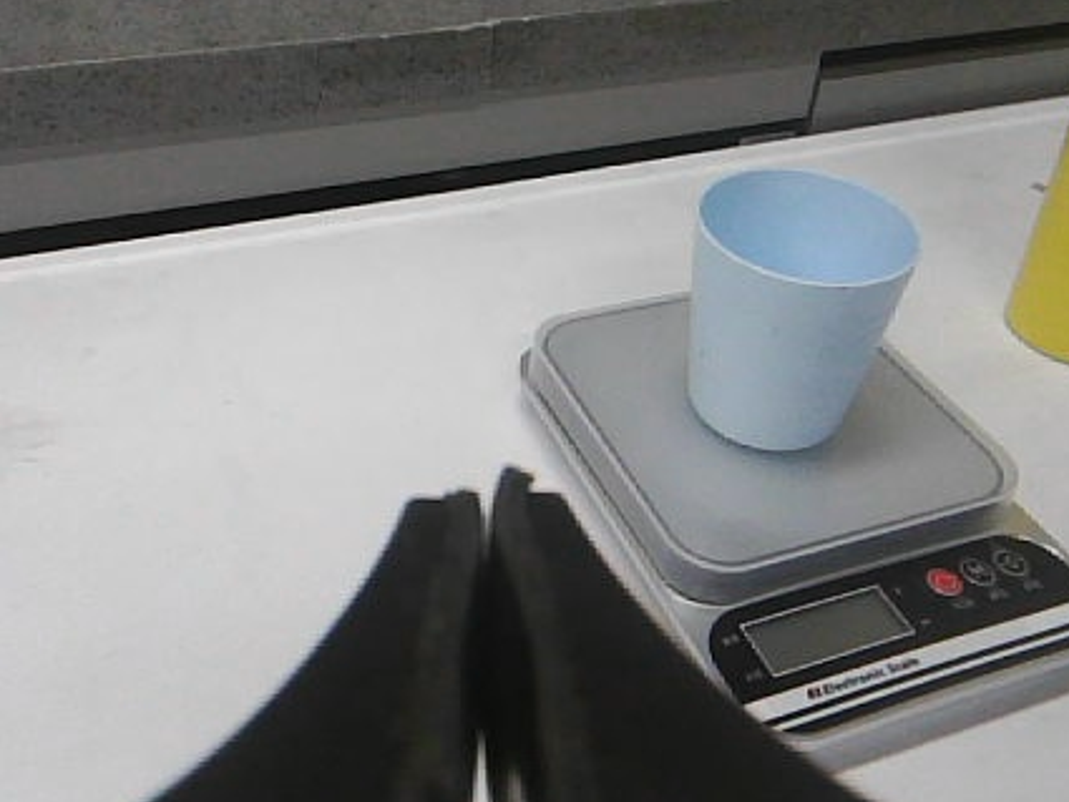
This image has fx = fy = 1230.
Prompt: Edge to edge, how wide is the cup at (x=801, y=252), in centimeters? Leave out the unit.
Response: 6.5

